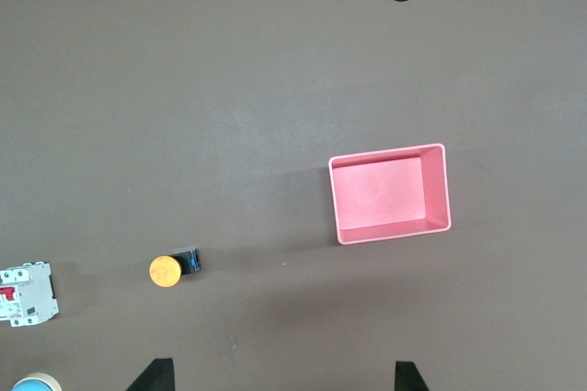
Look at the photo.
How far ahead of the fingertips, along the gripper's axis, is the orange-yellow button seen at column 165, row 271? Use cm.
That'd be 29.2cm.
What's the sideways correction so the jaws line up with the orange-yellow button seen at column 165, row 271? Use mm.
Roughly 165mm to the left.
